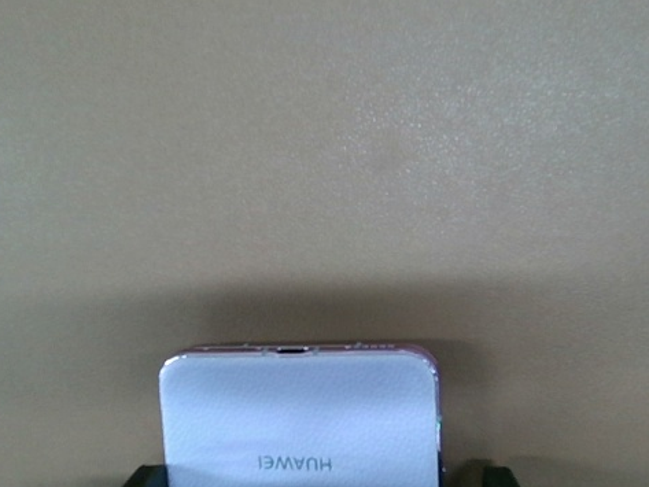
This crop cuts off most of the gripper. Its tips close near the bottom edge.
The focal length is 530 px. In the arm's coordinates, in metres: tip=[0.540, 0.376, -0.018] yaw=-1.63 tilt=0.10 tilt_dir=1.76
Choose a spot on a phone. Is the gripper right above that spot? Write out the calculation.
Phone: at (302, 449)
Where the gripper would land: (326, 478)
Offset right in the picture ≈ 0.000 m
Offset up in the picture ≈ 0.023 m
Picture right, in the arm's axes = (cos(yaw), sin(yaw)) = (cos(-1.63), sin(-1.63)) = (-0.059, -0.998)
Picture up, in the arm's axes = (-sin(yaw), cos(yaw)) = (0.998, -0.059)
Move = offset right · picture right + offset up · picture up = 0.000 · (-0.059, -0.998) + 0.023 · (0.998, -0.059) = (0.023, -0.001) m
Target = tip + move = (0.540, 0.376) + (0.023, -0.001) = (0.563, 0.375) m
Length of the move = √(0.023² + (-0.001)²) = 0.023 m
Lined up (within 0.02 m)? 0.023 ≥ 0.02, so no
